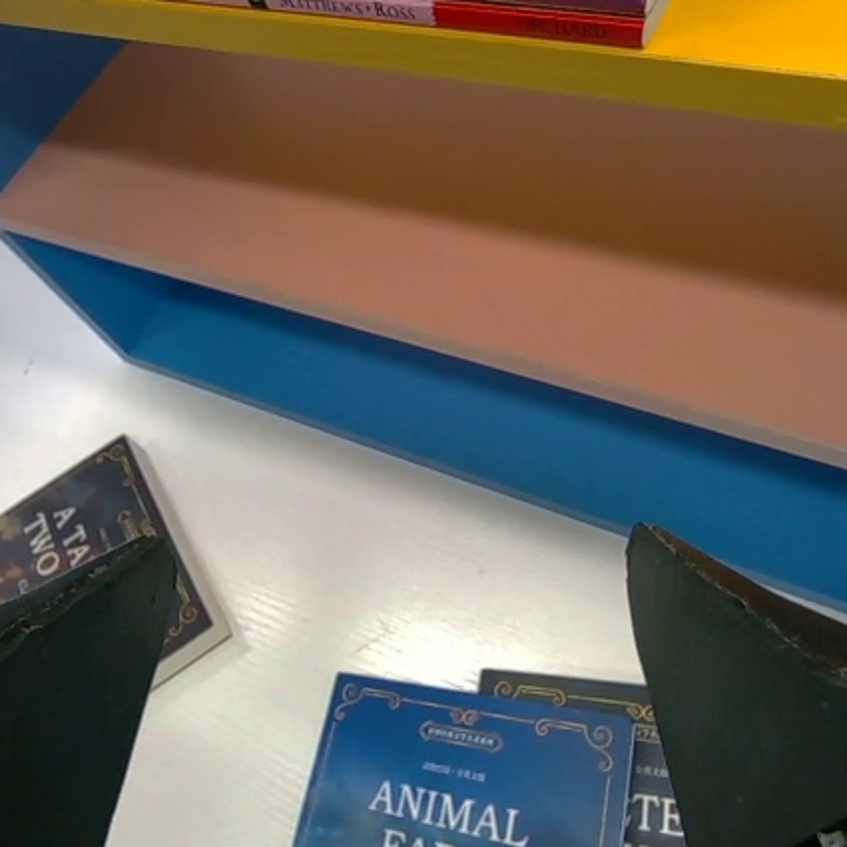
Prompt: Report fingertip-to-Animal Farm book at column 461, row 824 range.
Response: It's 22.3 centimeters.

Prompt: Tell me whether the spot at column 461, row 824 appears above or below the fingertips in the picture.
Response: The spot at column 461, row 824 appears below the fingertips in the picture.

